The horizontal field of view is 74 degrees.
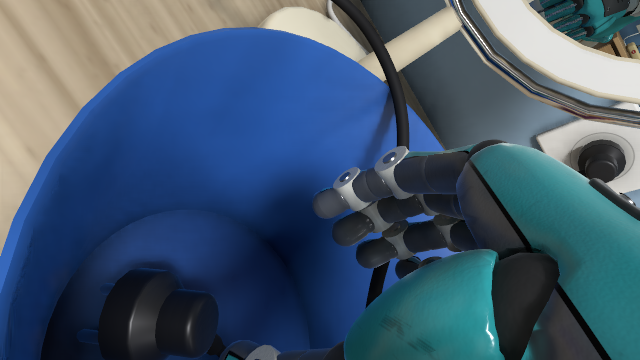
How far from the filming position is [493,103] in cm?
42.9

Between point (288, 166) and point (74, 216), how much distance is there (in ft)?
0.353

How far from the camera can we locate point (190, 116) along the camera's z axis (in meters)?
0.148

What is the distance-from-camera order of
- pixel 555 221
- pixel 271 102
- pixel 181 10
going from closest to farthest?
1. pixel 555 221
2. pixel 271 102
3. pixel 181 10

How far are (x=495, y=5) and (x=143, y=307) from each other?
0.776 feet

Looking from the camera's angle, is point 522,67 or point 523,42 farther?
point 522,67

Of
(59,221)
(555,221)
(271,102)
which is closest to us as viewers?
(555,221)

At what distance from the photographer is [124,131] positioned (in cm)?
11.4

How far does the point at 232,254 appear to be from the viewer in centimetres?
22.7

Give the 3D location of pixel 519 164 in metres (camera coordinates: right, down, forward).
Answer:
(0.034, -0.003, 0.072)

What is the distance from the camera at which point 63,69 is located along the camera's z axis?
199mm

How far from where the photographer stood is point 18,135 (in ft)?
0.579

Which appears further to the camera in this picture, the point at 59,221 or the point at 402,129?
the point at 402,129

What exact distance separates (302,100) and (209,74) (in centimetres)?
5.1

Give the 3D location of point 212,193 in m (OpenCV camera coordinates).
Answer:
(-0.054, 0.007, 0.213)

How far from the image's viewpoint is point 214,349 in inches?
6.94

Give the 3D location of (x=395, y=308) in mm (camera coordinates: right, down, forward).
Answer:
(11, 18, 60)

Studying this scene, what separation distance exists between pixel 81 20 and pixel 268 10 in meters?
0.148

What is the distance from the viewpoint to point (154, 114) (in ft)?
0.412

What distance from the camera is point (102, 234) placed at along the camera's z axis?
173 mm

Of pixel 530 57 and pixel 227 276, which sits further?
pixel 530 57

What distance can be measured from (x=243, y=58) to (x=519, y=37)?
0.179 meters
